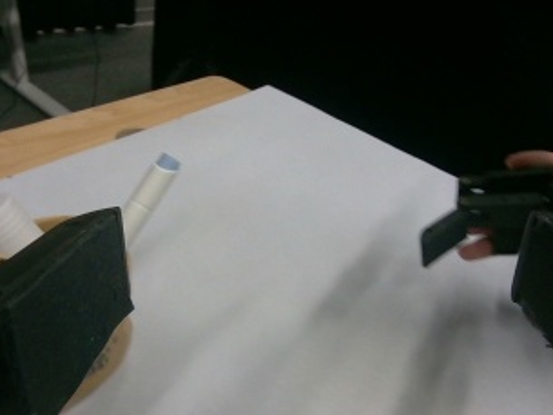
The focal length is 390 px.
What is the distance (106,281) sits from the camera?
0.268 feet

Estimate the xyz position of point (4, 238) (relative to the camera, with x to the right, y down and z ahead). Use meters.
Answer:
(-0.116, 0.013, 0.169)

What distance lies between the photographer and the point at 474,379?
0.28m

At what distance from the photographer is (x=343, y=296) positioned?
318 mm

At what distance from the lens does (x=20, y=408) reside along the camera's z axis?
61mm

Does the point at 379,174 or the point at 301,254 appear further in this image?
the point at 379,174

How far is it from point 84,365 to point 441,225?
22.3 centimetres

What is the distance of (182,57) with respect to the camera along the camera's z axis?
1.45 metres

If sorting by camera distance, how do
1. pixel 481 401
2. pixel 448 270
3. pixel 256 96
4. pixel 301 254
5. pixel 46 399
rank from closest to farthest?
pixel 46 399
pixel 481 401
pixel 301 254
pixel 448 270
pixel 256 96

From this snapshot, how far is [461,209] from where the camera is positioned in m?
0.25

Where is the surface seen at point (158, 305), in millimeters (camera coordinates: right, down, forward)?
(-81, 67, 272)

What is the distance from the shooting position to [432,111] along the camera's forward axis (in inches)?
41.83

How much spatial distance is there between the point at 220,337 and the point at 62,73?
1910 mm

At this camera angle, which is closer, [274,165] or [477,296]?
[477,296]

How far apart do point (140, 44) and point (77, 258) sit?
249.4 centimetres

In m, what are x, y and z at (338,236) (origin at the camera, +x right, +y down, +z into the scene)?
(0.059, 0.028, 0.376)

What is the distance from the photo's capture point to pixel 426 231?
247 mm

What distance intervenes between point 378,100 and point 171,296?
3.289 feet

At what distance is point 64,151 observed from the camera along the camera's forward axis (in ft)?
1.34

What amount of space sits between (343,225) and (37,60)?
1963 mm

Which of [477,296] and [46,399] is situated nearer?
[46,399]

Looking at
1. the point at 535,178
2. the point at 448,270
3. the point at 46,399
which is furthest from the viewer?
the point at 448,270

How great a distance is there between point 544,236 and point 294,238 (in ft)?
0.93
